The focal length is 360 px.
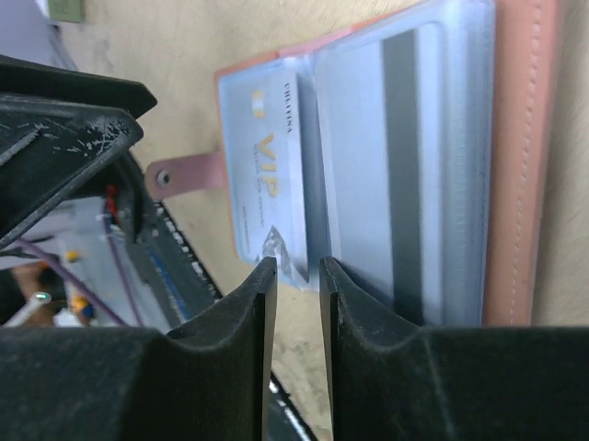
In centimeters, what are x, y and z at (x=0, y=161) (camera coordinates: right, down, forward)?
(-11.2, -2.4, 13.3)

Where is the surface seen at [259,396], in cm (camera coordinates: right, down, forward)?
(-0.9, 3.9, 8.1)

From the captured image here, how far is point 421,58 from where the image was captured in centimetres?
8.7

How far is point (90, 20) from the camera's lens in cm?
36.9

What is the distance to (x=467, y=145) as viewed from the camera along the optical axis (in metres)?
0.09

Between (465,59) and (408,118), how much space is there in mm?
19

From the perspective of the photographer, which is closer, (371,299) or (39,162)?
(371,299)

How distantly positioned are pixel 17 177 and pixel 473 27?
0.16 metres

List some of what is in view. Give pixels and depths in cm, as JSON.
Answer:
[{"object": "small reddish-brown leather-like card holder", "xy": [525, 184], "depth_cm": 8.6}]

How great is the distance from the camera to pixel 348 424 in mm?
73

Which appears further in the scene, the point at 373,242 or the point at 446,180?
the point at 373,242

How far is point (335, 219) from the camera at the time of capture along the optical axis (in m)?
0.13

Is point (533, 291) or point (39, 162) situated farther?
point (39, 162)

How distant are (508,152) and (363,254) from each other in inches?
2.15

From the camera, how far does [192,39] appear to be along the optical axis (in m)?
0.21

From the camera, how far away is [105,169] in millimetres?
377

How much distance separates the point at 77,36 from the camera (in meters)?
0.43

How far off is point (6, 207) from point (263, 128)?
10.8 centimetres
